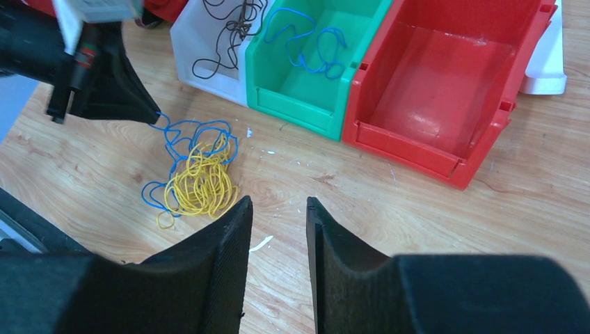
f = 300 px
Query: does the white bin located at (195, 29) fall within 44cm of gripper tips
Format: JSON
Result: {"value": true}
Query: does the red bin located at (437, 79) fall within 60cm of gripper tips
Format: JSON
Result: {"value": true}
